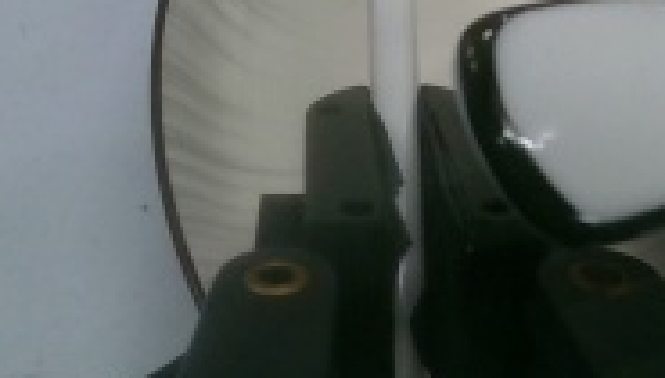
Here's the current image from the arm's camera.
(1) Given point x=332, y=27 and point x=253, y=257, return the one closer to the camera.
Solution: Point x=253, y=257
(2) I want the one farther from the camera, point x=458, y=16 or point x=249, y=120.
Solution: Point x=458, y=16
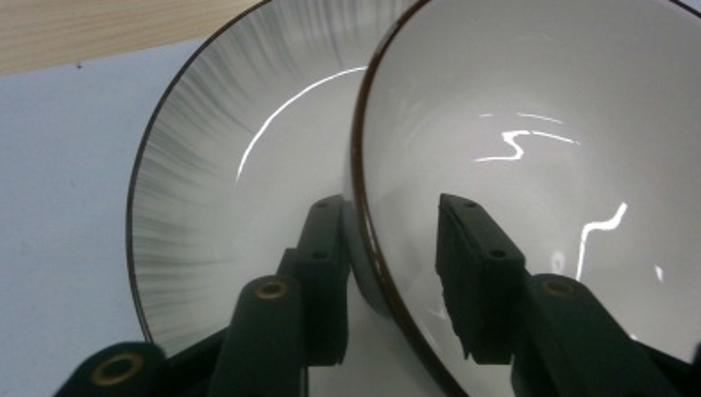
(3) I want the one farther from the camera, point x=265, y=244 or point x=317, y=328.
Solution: Point x=265, y=244
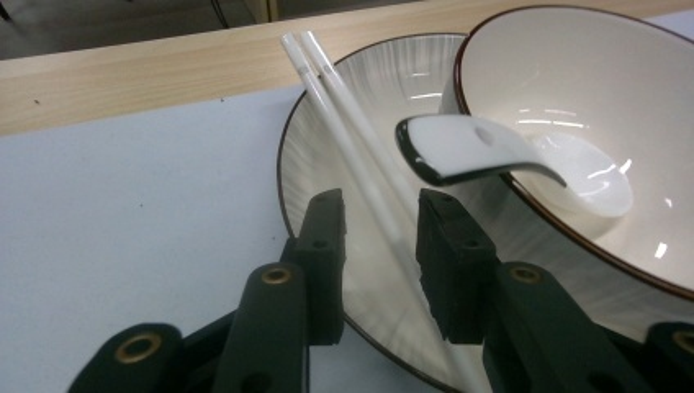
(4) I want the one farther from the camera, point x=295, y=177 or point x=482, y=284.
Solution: Point x=295, y=177
